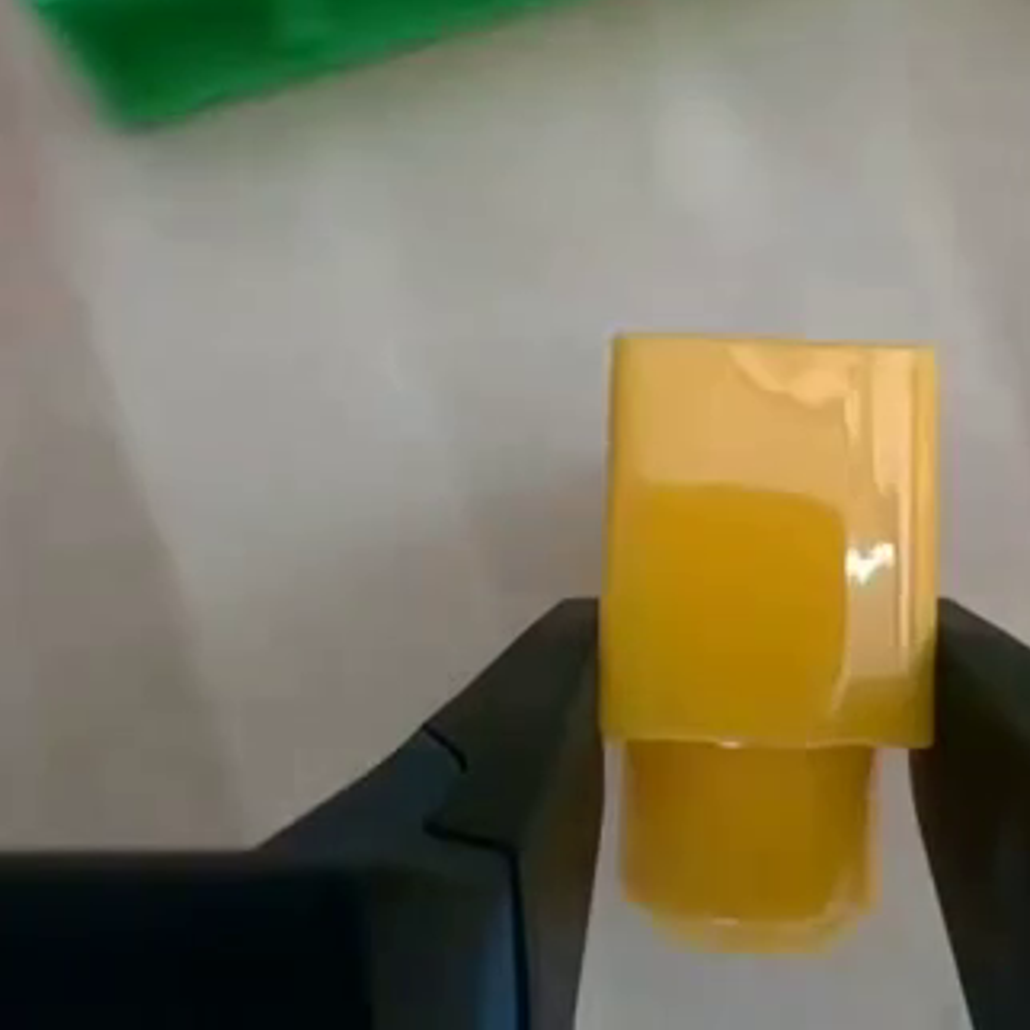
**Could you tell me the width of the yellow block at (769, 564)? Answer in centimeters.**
2.9cm.

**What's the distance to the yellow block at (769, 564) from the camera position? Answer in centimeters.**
9.2cm.

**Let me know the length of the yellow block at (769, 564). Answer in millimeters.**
55mm.

